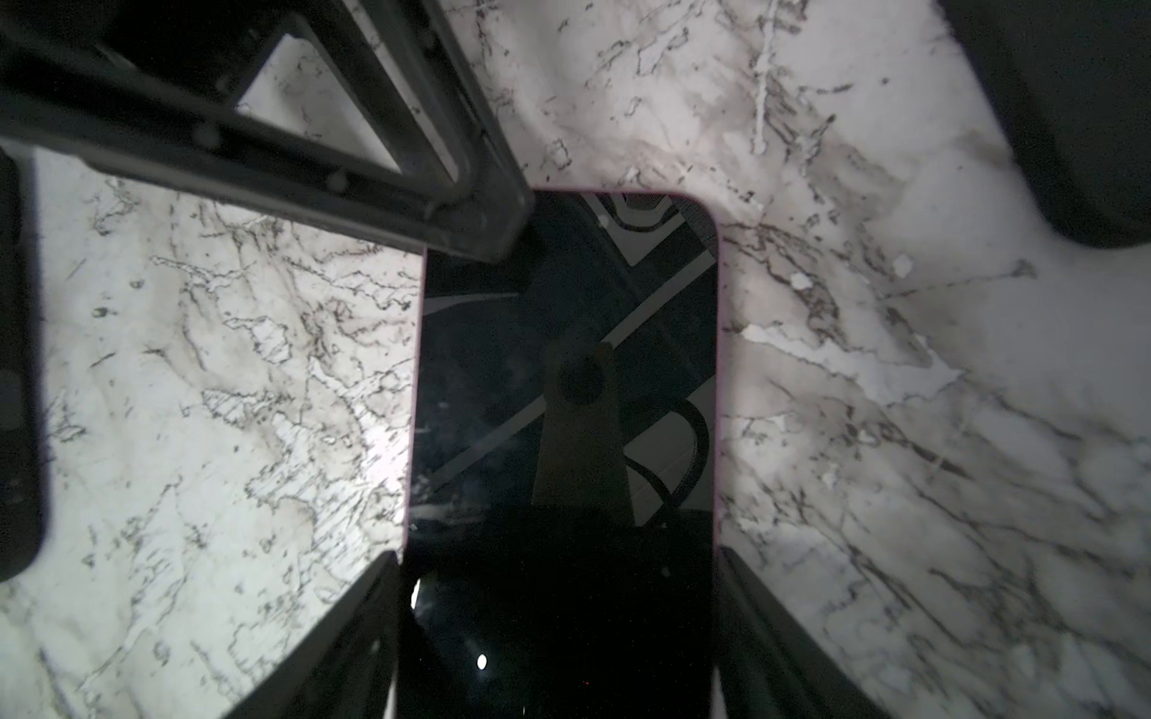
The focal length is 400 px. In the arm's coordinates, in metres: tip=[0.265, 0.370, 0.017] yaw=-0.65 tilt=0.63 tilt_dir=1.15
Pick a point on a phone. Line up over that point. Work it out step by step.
Phone: at (561, 545)
Where the gripper would land: (556, 572)
Error right in the image ≈ 0.002 m
Error up in the image ≈ 0.005 m
Image right, in the arm's axes = (cos(yaw), sin(yaw)) = (cos(-0.65), sin(-0.65)) = (0.796, -0.605)
Image up, in the arm's axes = (-sin(yaw), cos(yaw)) = (0.605, 0.796)
Move = error right × image right + error up × image up = 0.002 × (0.796, -0.605) + 0.005 × (0.605, 0.796) = (0.005, 0.003) m
New position = tip + move = (0.265, 0.370) + (0.005, 0.003) = (0.270, 0.373) m
Length of the move = √(0.005² + 0.003²) = 0.006 m
Lined up before moving (within 0.02 m)? 0.006 < 0.02, so yes
